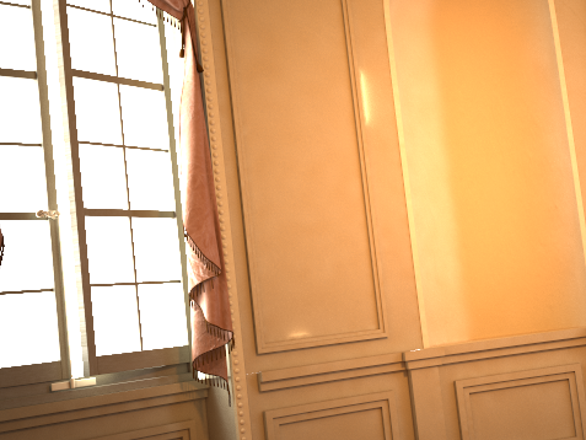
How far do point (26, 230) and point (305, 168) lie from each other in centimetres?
135

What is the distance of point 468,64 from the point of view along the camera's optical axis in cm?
621

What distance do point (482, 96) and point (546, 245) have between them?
939 mm

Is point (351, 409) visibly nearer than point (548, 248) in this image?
Yes

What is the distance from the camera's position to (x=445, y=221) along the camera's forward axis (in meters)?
6.06

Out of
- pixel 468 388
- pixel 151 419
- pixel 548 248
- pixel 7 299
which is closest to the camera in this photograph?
pixel 7 299

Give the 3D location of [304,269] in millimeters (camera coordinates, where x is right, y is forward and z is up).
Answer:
(57, 5365, -242)

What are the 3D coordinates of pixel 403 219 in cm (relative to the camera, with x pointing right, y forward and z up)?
(56, 558, 0)

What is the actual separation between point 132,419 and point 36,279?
76 centimetres

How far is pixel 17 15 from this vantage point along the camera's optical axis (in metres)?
4.97

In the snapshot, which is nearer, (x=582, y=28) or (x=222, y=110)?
(x=222, y=110)

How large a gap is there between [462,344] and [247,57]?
1.80 metres

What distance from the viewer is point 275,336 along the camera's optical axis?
5.26m

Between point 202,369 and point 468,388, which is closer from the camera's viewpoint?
point 202,369

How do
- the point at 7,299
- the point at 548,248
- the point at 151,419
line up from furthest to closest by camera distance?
the point at 548,248 > the point at 151,419 > the point at 7,299

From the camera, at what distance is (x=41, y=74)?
498 centimetres

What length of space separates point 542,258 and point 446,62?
1.26m

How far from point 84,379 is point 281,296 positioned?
3.20ft

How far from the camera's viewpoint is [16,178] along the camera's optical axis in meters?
4.85

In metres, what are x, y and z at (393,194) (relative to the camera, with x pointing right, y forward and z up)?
(0.51, 5.58, 0.13)

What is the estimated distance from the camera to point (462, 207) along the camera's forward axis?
611 centimetres

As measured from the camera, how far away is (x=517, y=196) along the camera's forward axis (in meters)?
6.07

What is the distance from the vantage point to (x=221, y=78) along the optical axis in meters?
5.32
